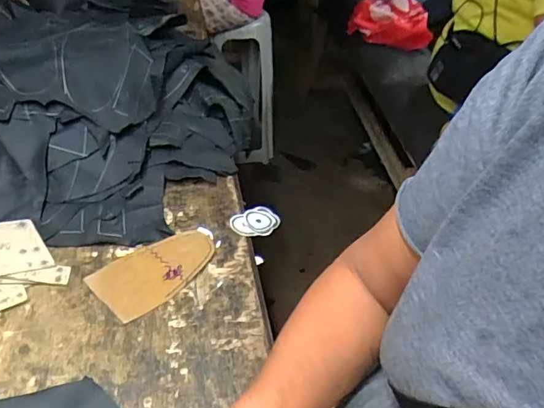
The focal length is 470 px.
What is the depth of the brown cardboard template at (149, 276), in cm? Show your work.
Opposite edges: (102, 302), (213, 237)
Physical size ≈ 13.9 cm
Apparent size = √((213 - 102)² + (302 - 237)²) = 129 px
Distance = focal length · physical size / apparent size = 470 · 13.9 / 129 = 50.6 cm
